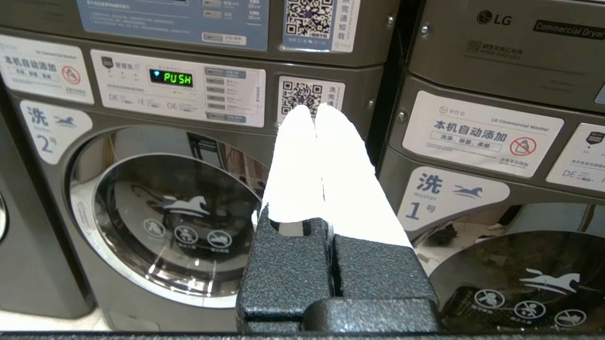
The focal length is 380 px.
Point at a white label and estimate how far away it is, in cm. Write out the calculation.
Location: (479, 136)
Edge pixels: (410, 121), (548, 149)
Size in pixels = √((548 − 410)² + (149 − 121)²) = 141 px
True size ≈ 19.1 cm
Depth = focal length × true size ÷ size in pixels = 380 × 19.1 ÷ 141 = 51.5 cm
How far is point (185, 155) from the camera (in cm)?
69.1
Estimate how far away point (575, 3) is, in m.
0.417
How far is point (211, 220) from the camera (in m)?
0.792
